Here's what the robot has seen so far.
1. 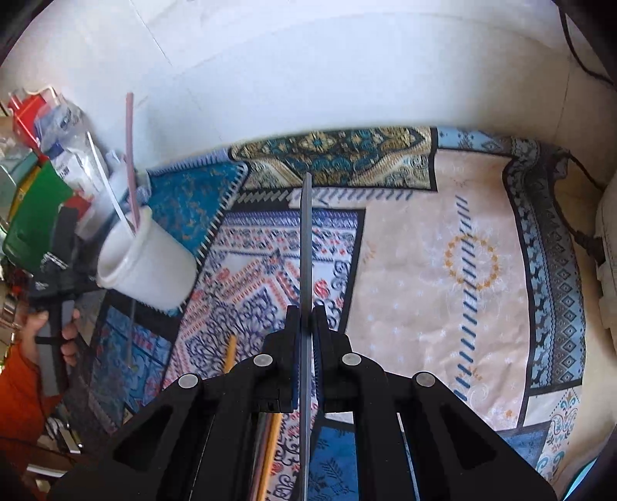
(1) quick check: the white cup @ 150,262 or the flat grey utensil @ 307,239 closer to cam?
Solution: The flat grey utensil.
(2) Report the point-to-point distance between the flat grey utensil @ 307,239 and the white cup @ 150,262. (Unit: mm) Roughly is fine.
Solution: ~157 mm.
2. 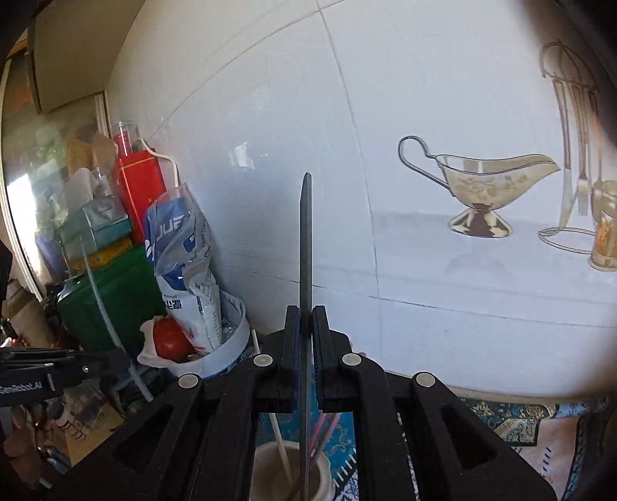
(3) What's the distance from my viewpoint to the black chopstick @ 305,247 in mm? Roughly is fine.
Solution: ~140 mm.
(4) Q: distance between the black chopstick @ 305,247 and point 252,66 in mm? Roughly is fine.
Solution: ~210 mm.
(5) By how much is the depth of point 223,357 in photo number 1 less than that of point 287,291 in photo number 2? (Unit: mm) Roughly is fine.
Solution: 135 mm.
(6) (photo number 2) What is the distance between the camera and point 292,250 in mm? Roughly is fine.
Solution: ~290 mm.
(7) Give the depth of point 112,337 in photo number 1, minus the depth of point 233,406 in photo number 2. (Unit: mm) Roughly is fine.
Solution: 202 mm.
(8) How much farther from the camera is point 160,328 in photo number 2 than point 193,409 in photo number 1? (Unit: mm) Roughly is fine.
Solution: 279 mm.
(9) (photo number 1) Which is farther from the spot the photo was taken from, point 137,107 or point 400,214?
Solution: Point 137,107.
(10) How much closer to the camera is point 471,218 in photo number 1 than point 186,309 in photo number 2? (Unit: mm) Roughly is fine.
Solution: 110 mm.
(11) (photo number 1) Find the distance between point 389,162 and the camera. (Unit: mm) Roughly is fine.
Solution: ~246 mm.
